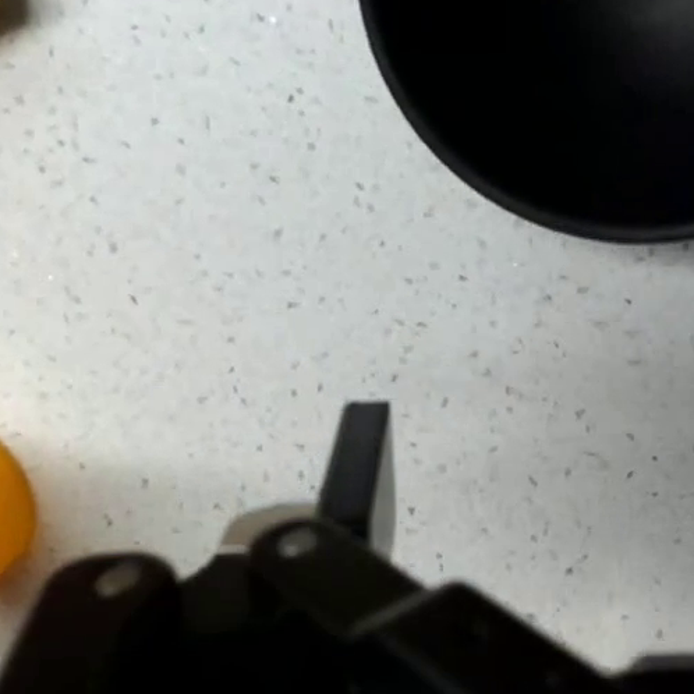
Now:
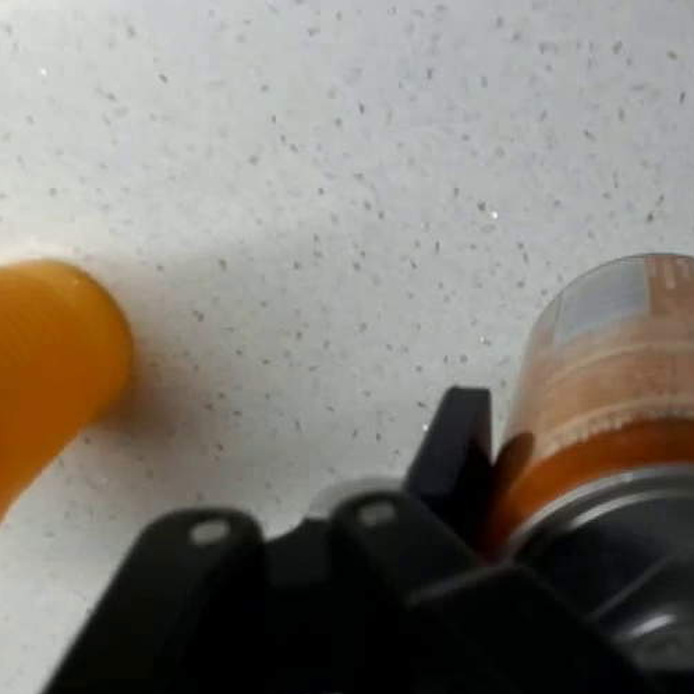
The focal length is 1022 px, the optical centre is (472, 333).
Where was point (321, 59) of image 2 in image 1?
[290, 330]
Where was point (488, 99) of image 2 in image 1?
[439, 416]
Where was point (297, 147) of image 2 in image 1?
[245, 401]
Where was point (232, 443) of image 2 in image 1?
hidden
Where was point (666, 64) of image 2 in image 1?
[614, 438]
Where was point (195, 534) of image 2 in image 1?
on the gripper
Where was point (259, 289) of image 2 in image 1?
[174, 516]
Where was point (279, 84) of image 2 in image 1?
[243, 340]
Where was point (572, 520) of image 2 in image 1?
moved
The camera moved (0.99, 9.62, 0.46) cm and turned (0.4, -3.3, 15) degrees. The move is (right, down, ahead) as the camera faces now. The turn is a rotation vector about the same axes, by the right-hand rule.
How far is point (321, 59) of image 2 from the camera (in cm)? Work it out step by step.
Match in image 1: (290, 330)
Lens distortion: small
Without the rotation = (290, 330) rotated by (-0.4, 3.3, -15) degrees = (356, 376)
Parallax in y = 376 - 59 = 317 px
Pixels from centre = 376 - 333 = 43 px
Depth = (focal length * move down - pixels from centre * move ahead) / parallax = (1022 * 9.62 - 43 * 0.46) / 317 = (9831.64 - 19.78) / 317 = 9811.86 / 317 = 31.0 cm
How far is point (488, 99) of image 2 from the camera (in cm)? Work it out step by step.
Match in image 1: (439, 416)
Lens distortion: small
Without the rotation = (439, 416) rotated by (-0.4, 3.3, -15) degrees = (521, 421)
Parallax in y = 421 - 99 = 322 px
Pixels from centre = 421 - 333 = 88 px
Depth = (focal length * move down - pixels from centre * move ahead) / parallax = (1022 * 9.62 - 88 * 0.46) / 322 = (9831.64 - 40.48) / 322 = 9791.16 / 322 = 30.4 cm
